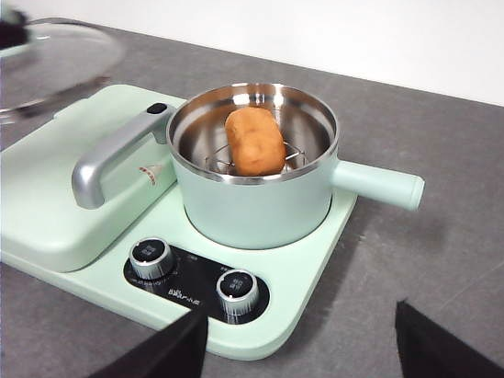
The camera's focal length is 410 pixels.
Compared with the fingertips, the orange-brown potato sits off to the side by 0.041m left.
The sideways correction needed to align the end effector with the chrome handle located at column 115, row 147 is 0.167m left.
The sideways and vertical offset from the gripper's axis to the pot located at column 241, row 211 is 0.051m left and 0.051m down.
